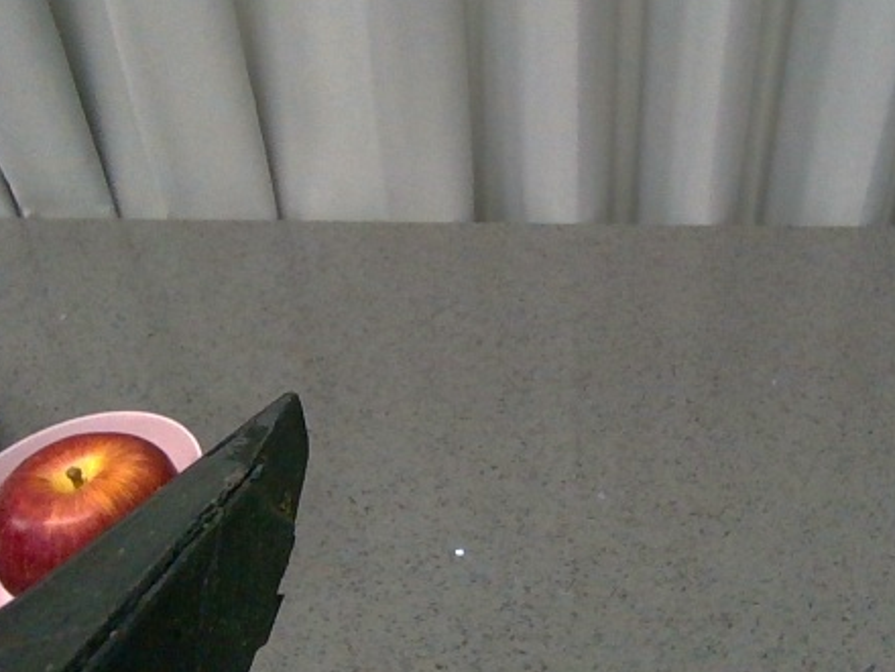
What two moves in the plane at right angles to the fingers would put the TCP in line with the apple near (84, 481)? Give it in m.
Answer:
Centering the claw on the apple near (84, 481) means moving it 0.216m to the left and 0.201m down.
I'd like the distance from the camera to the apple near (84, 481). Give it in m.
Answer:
From the viewpoint of this photo, the apple near (84, 481) is 0.351m away.
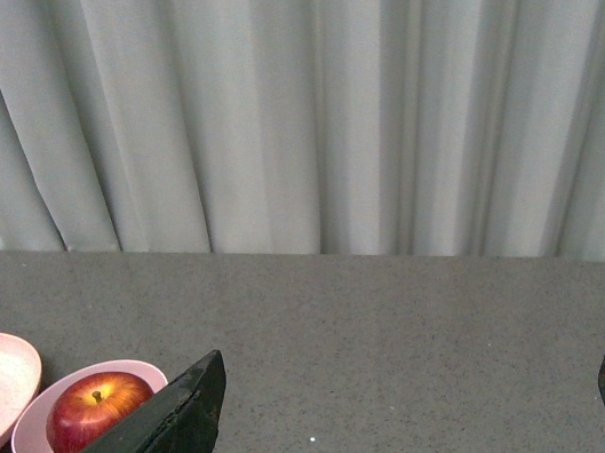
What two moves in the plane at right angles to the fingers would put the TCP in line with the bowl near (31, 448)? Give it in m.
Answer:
Centering the claw on the bowl near (31, 448) means moving it 0.291m to the left and 0.259m down.
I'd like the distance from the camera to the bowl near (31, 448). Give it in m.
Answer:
From the viewpoint of this photo, the bowl near (31, 448) is 0.380m away.
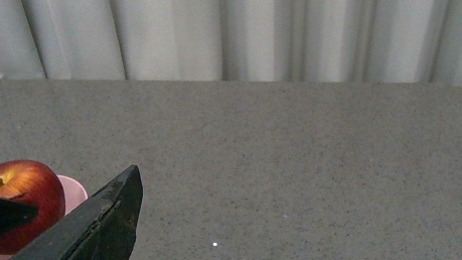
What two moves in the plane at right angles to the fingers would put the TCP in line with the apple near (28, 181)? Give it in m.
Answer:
Centering the claw on the apple near (28, 181) means moving it 0.218m to the left and 0.180m down.
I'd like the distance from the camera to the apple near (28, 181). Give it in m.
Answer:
From the viewpoint of this photo, the apple near (28, 181) is 0.352m away.
